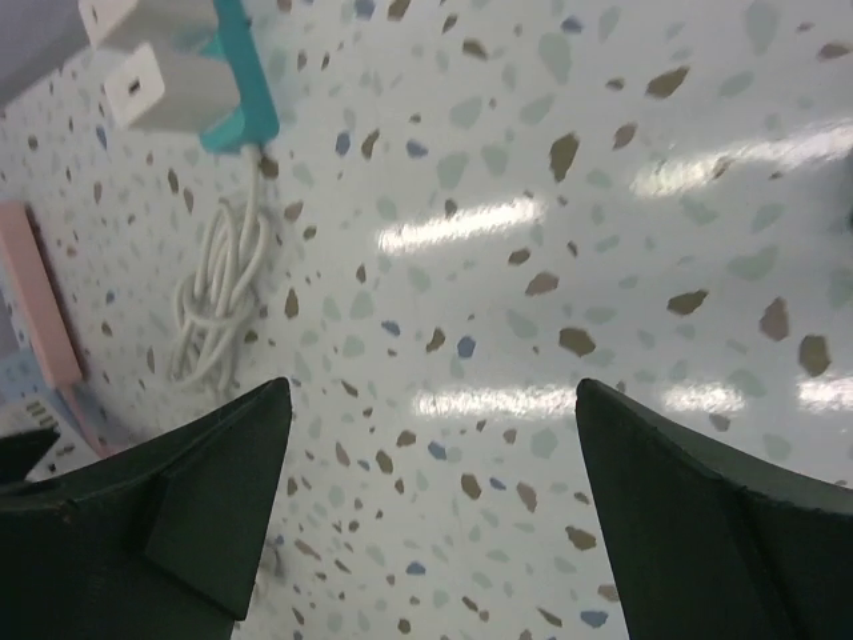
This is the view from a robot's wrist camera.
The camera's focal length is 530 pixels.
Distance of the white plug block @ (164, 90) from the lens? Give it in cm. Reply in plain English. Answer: Around 29.4 centimetres.
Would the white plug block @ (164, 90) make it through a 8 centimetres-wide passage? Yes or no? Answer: yes
